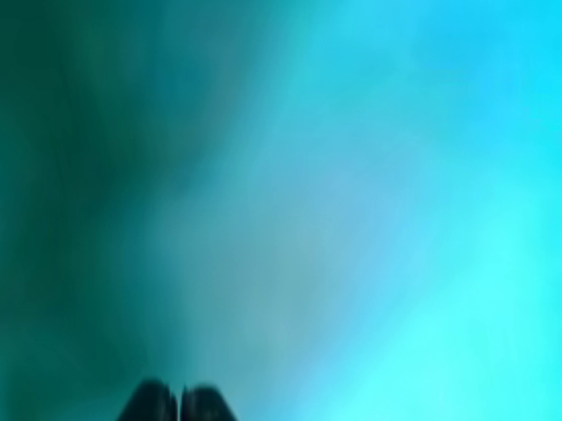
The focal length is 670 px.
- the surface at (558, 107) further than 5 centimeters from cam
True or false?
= True.
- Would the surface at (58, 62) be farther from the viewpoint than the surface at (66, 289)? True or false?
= False.
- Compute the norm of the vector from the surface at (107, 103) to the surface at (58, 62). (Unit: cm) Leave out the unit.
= 1.1
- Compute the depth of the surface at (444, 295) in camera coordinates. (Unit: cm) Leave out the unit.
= 13.9
